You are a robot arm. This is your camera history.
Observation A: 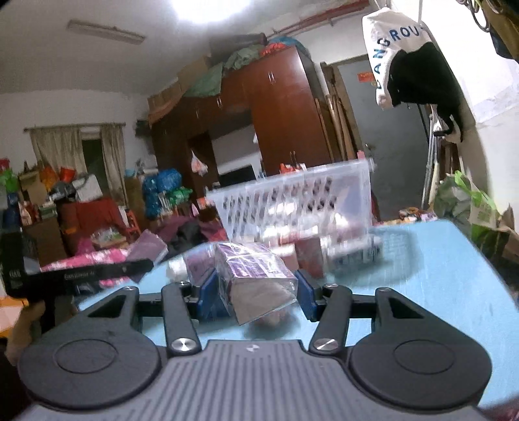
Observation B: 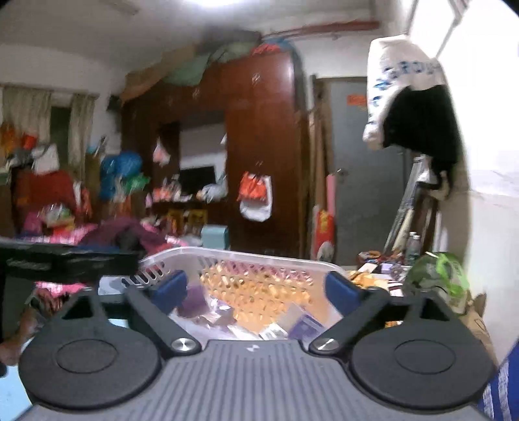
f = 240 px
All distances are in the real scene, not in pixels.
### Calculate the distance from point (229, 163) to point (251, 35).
About 1.70 m.

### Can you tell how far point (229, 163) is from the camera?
About 2.56 m.

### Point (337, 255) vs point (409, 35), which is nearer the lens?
Point (409, 35).

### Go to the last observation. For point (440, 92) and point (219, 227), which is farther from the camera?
Point (219, 227).

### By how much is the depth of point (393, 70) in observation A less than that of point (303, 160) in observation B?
1.49 m.

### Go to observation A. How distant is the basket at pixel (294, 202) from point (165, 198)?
About 3.22 m.

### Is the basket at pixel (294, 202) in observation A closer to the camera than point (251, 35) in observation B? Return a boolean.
True

